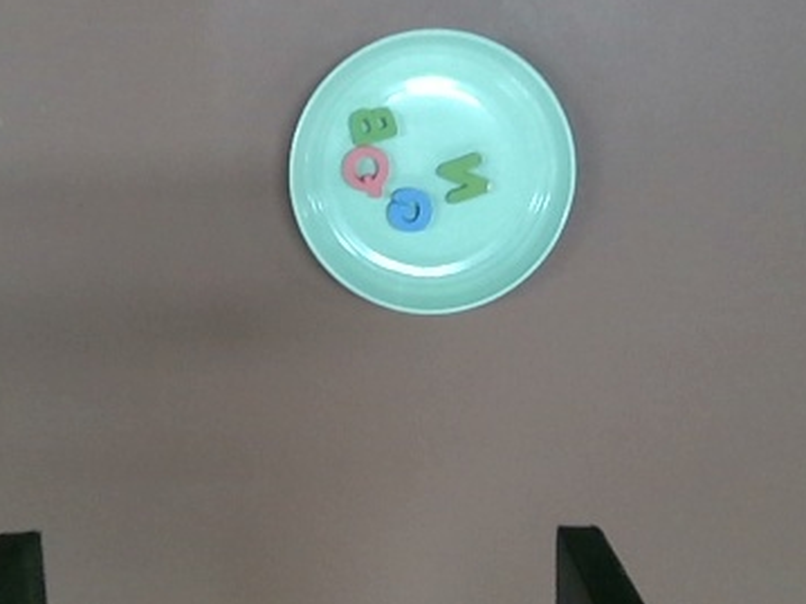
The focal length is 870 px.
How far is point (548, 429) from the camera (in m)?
0.659
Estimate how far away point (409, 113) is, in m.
0.614
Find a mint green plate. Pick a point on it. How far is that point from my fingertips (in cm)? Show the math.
Where the fingertips would meet: pixel (300, 544), depth: about 16.4 cm
Mint green plate: pixel (434, 158), depth: about 61.9 cm
Forward = object depth - fingertip depth = 61.9 - 16.4 = 45.5 cm
Right of the fingertips: about 6.5 cm
Down from the fingertips: about -10.9 cm
Straight-line distance = sqrt(forward^2 + right^2 + down^2) = sqrt(45.5^2 + 6.5^2 + (-10.9)^2) = 47.2 cm
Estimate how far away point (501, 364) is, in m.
0.650
